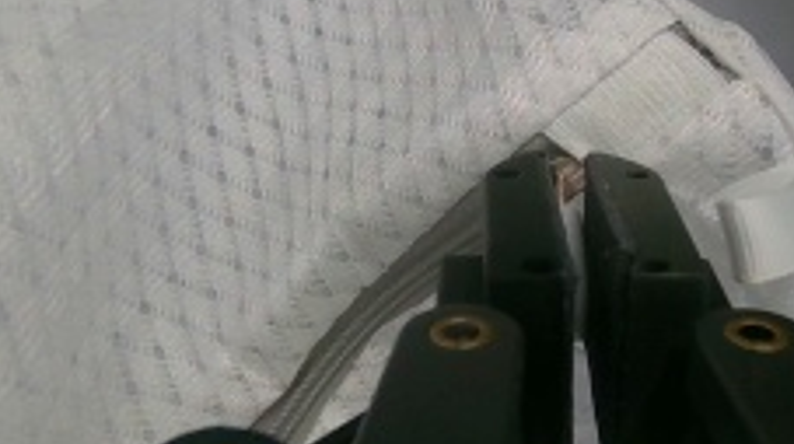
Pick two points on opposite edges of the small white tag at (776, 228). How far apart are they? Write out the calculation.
True size ≈ 1.9 cm
Edge pixels: (757, 171), (792, 274)
Apparent size = √((792 − 757)² + (274 − 171)²) = 109 px
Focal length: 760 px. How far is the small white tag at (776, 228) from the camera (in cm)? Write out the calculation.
Depth = focal length × true size / apparent size = 760 × 1.9 / 109 = 13.2 cm
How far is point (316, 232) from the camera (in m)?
0.135
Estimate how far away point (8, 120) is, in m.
0.132
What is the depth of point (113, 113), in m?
0.139
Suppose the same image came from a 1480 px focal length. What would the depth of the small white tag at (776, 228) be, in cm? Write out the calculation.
Depth = focal length × true size / apparent size = 1480 × 1.9 / 109 = 25.8 cm
